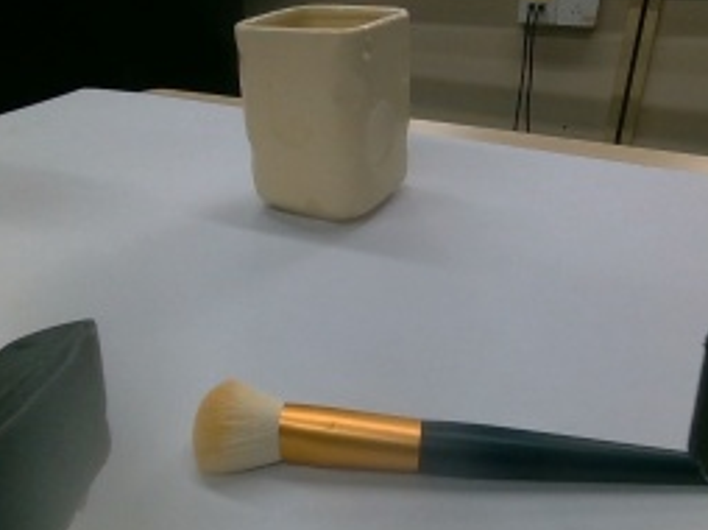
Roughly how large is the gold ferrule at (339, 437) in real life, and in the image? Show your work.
True size ≈ 4.5 cm
Endpoints: (281, 432), (420, 446)
Size in pixels = √((420 − 281)² + (446 − 432)²) = 140 px
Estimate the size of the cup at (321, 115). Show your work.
True size ≈ 13.5 cm
Endpoints: (321, 6), (321, 218)
Size in pixels = 218 − 6 = 212 px
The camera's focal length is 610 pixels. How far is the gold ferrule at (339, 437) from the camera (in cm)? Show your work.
Depth = focal length × true size ÷ size in pixels = 610 × 4.5 ÷ 140 = 19.6 cm
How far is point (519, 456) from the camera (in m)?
0.192
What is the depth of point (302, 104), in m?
0.326
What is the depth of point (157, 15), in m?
1.164
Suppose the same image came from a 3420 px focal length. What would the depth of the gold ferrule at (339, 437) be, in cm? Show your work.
Depth = focal length × true size ÷ size in pixels = 3420 × 4.5 ÷ 140 = 109.9 cm
